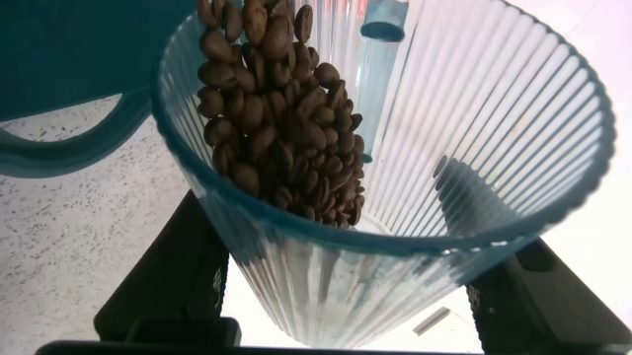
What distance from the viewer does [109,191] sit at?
249mm

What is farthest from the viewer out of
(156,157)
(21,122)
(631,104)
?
(631,104)

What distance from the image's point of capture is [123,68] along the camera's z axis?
105 millimetres

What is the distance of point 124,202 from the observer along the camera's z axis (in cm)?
27.7

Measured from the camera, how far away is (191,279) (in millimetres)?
74

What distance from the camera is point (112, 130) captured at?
0.103 meters

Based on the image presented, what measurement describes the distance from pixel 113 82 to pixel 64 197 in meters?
0.157

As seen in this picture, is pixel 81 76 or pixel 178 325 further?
pixel 81 76

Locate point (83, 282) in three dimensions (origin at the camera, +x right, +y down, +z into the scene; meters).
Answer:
(-0.209, 0.092, 0.288)

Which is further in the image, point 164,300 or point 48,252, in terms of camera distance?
point 48,252

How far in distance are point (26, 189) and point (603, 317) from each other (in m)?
0.256

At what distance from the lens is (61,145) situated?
0.091m

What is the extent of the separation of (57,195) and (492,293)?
0.246 metres

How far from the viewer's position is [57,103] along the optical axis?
88 mm

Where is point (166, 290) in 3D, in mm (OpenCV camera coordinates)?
(-33, 24, 71)

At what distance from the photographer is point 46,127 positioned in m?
0.171

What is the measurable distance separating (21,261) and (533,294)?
28.3 centimetres

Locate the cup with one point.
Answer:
(434, 148)
